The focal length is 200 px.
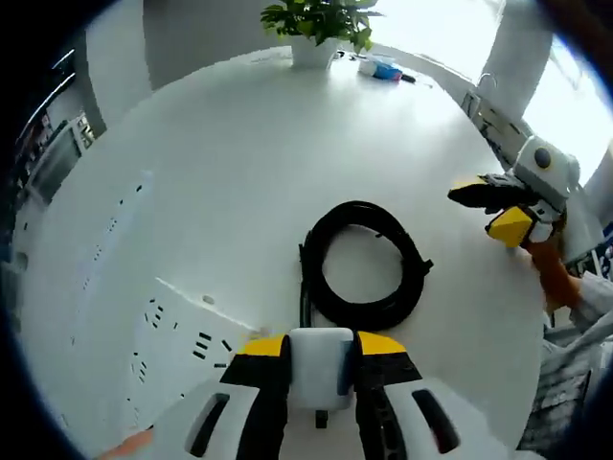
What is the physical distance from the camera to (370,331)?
0.135 metres

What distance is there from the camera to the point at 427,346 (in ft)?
0.427

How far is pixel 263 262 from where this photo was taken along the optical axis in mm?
157

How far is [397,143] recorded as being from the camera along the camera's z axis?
26.7 cm

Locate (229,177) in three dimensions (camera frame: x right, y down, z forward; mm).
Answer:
(-94, -70, 200)

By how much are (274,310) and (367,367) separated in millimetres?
86

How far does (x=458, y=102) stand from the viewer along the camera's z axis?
1139mm

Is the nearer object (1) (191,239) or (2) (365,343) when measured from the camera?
(2) (365,343)

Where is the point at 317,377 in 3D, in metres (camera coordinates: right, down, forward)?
(0.001, 0.067, 0.084)

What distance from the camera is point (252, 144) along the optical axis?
232 millimetres

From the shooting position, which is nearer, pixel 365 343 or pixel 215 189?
pixel 365 343

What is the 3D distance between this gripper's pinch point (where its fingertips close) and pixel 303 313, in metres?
0.012

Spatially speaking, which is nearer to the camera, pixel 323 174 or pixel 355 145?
pixel 323 174

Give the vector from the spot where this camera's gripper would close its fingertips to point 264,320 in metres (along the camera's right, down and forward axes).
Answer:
(-0.034, 0.006, 0.011)

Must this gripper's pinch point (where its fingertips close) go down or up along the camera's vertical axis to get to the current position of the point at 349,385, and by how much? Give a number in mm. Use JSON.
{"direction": "down", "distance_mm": 21}

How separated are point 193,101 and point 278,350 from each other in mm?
525

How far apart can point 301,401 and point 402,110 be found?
0.508 m

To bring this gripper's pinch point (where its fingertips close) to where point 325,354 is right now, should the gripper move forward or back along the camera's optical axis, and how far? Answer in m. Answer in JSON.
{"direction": "back", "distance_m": 0.034}

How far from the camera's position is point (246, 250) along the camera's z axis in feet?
0.527

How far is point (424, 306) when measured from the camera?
14.8 centimetres

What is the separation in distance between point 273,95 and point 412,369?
0.456m

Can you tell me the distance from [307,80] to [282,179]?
0.394 meters

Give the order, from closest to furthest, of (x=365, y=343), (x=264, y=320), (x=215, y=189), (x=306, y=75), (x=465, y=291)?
(x=365, y=343)
(x=264, y=320)
(x=465, y=291)
(x=215, y=189)
(x=306, y=75)

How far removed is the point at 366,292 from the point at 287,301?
61 millimetres

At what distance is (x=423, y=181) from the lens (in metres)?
0.227

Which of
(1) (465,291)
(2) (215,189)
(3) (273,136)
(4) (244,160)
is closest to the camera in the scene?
(1) (465,291)

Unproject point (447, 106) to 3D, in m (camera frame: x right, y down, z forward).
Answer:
(0.473, -0.484, 0.485)
